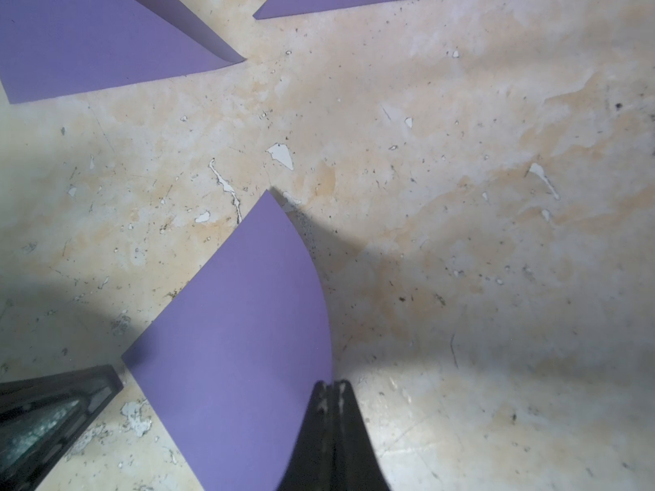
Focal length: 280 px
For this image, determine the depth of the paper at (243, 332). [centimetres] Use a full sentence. In camera coordinates, the paper at (243, 332) has a depth of 16.3 centimetres.
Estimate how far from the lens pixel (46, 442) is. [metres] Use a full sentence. Pixel (46, 442) sits 0.134 metres from the camera.
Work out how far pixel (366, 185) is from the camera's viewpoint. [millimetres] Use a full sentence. The z-distance from the camera to pixel (366, 185) is 160 millimetres.
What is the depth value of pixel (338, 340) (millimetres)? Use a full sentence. Seen from the camera, pixel (338, 340) lies at a depth of 158 millimetres.
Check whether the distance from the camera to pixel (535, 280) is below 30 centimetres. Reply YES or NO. YES
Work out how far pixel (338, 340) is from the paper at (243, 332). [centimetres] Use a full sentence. The segment joining pixel (338, 340) and the paper at (243, 332) has a length of 5.7 centimetres.
